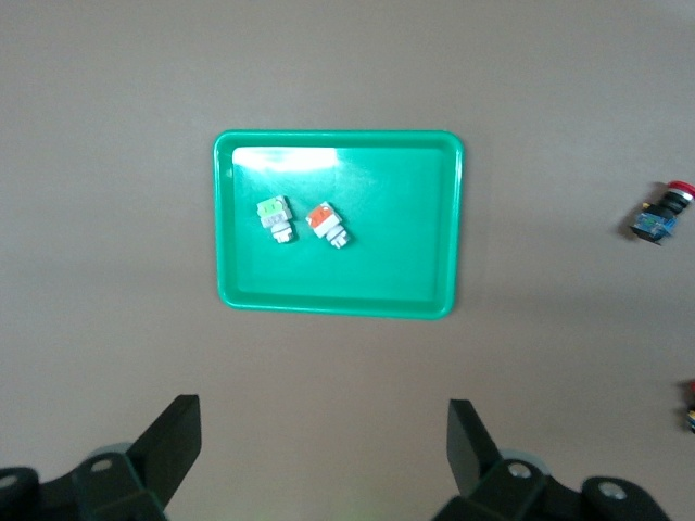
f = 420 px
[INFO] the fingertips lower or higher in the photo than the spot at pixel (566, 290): lower
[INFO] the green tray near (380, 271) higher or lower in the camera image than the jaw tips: higher
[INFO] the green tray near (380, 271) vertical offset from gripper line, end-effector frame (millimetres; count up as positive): +14
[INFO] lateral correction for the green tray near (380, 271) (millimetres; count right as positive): +52
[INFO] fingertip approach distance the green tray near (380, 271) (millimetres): 443
